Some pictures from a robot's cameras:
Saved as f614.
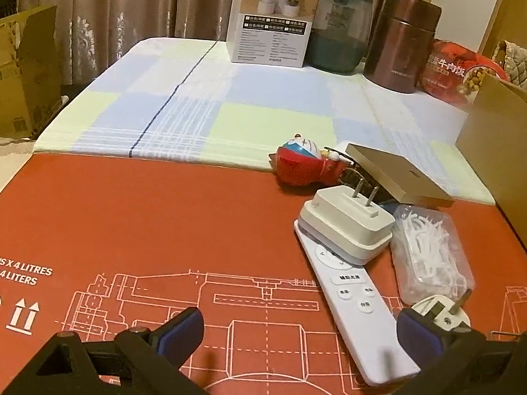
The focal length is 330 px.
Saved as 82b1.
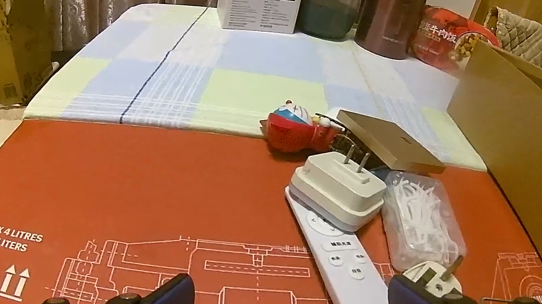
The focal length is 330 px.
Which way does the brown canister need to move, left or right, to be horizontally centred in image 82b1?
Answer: left
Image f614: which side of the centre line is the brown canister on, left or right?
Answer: right
